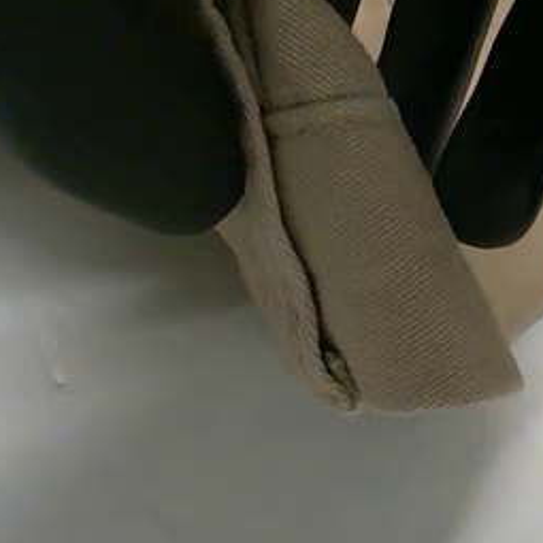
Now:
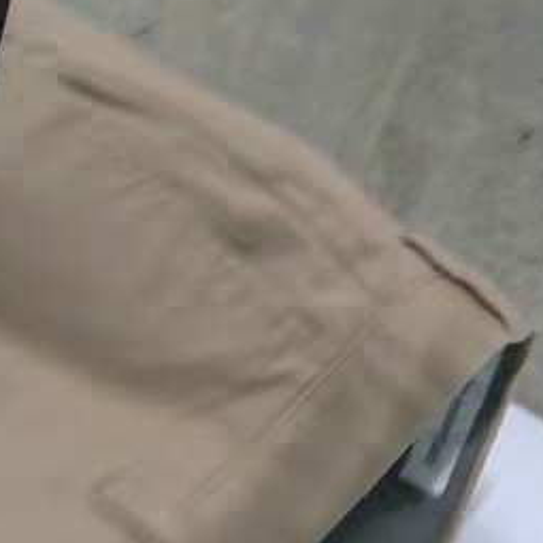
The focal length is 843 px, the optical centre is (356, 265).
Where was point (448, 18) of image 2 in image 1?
out of view
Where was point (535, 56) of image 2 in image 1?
out of view
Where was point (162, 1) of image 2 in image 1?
out of view
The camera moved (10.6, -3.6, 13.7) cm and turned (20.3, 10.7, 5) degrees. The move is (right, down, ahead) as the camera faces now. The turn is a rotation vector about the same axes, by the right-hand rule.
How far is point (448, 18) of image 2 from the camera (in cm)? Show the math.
In image 1: out of view, so can't triangulate
Depth ≈ 54.4 cm
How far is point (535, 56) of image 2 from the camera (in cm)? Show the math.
In image 1: out of view, so can't triangulate
Depth ≈ 52.1 cm
